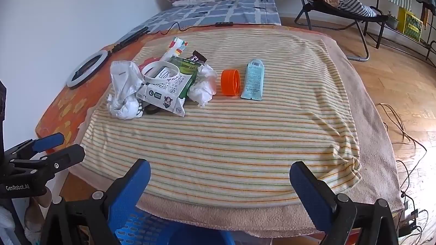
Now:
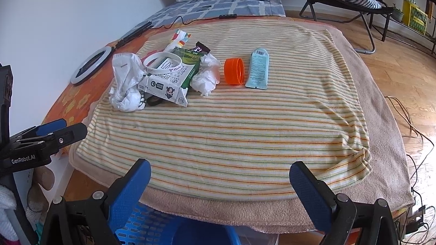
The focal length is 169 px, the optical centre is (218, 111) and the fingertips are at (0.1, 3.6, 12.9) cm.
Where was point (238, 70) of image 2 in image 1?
[234, 81]
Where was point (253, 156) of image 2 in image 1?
[249, 165]
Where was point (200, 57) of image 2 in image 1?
[197, 67]
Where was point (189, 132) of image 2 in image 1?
[187, 142]
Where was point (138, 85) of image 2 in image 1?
[136, 93]
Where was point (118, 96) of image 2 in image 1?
[116, 104]
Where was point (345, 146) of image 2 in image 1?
[335, 156]
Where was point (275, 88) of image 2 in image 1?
[269, 99]
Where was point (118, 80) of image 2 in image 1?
[116, 88]
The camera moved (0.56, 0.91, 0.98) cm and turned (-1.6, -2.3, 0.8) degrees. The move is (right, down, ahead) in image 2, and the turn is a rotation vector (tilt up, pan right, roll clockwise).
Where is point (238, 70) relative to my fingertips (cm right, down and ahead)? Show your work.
In image 1: (234, 81)
Lens distortion: small
Without the rotation = (234, 81) rotated by (1.6, 2.3, -0.8) degrees = (241, 76)
Disparity in y = 76 - 70 = 6 px, too small to triangulate
Estimated depth ~ 28.0 cm
Right of the camera = (x - centre x) * depth / focal length = (238 - 218) * 28.0 / 169 = 3.3 cm
Down from the camera = (y - centre y) * depth / focal length = (70 - 111) * 28.0 / 169 = -6.8 cm
From the fingertips = (right, down, depth) - fingertips = (3.3, -6.8, 28.0) - (0.1, 3.6, 12.9) = (3.2, -10.4, 15.1) cm
If I closed now, would that point be between the fingertips? no
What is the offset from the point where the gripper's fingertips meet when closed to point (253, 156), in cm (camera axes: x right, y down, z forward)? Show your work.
In image 1: (249, 165)
Lens distortion: small
Without the rotation = (249, 165) rotated by (1.6, 2.3, -0.8) degrees = (256, 160)
Disparity in y = 160 - 156 = 4 px, too small to triangulate
Estimated depth ~ 20.4 cm
Right of the camera ~ 4.4 cm
Down from the camera ~ 5.7 cm
From the fingertips = (right, down, depth) - fingertips = (4.4, 5.7, 20.4) - (0.1, 3.6, 12.9) = (4.3, 2.1, 7.5) cm
If I closed now, would that point be between the fingertips? no
